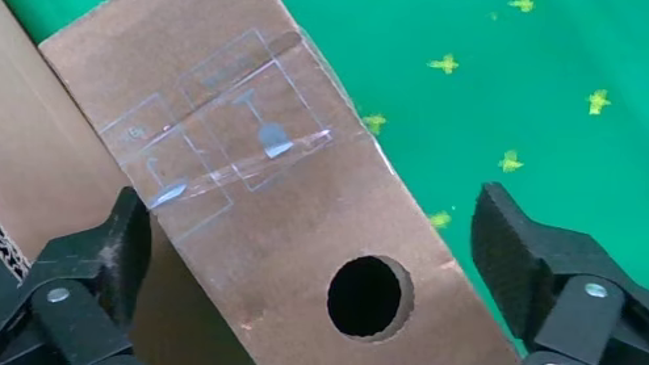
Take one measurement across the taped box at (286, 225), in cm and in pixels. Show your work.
Real size ≈ 5.5 cm
Opposite edges: (201, 284), (385, 159)
Size in the image = √((385 - 201)² + (284 - 159)²) = 222 px
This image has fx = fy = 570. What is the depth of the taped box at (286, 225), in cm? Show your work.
Depth = focal length × real size / size in the image = 570 × 5.5 / 222 = 14.1 cm
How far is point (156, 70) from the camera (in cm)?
14.1
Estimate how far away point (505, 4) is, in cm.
37.1
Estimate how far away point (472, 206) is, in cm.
37.8
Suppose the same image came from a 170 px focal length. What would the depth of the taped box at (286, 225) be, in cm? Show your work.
Depth = focal length × real size / size in the image = 170 × 5.5 / 222 = 4.2 cm
